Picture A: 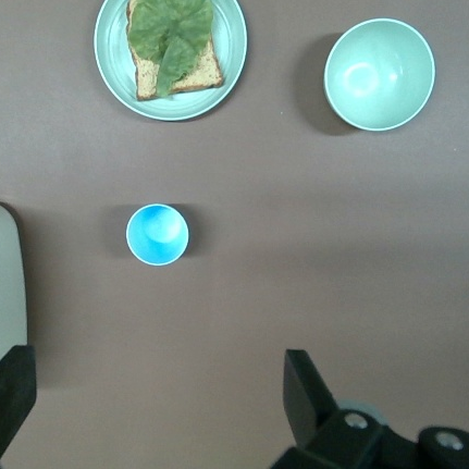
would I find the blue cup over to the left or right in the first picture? Left
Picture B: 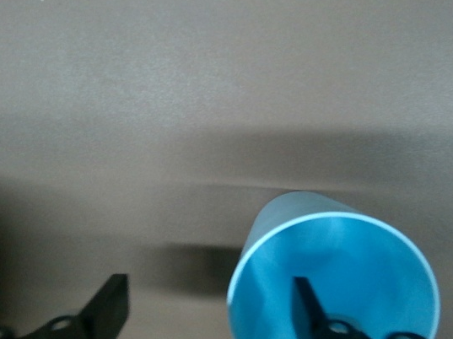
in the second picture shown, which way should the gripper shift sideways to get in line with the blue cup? Right
